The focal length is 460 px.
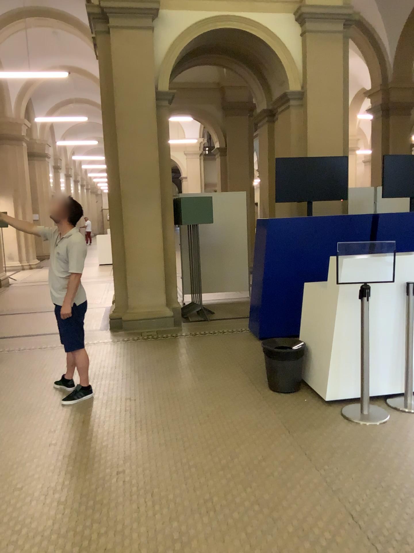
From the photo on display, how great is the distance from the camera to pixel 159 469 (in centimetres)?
277

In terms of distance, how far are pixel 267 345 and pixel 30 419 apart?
6.75ft

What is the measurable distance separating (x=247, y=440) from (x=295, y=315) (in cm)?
142

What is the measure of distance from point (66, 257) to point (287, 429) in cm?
218

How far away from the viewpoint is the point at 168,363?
188 inches

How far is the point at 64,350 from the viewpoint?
3865mm

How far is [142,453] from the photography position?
116 inches

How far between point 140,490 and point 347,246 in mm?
2200

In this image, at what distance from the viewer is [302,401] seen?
369 cm

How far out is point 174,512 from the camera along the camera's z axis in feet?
7.77

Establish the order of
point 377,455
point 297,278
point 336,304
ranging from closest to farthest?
point 377,455 → point 336,304 → point 297,278

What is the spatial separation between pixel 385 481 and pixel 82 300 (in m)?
2.63

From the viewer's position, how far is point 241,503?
2.41 m

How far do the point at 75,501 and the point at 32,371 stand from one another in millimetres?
2322

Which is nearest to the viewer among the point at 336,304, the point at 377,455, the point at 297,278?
the point at 377,455

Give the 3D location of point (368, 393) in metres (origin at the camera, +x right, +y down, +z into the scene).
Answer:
(1.30, 0.96, 3.70)

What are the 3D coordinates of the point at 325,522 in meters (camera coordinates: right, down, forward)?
(0.58, 1.22, 2.25)

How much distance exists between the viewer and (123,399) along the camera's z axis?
12.6 feet

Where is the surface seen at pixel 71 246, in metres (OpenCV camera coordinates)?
(-1.12, -0.23, 3.74)

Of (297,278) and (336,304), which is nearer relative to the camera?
(336,304)

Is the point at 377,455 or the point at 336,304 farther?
the point at 336,304

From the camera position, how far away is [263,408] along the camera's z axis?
3.58 m
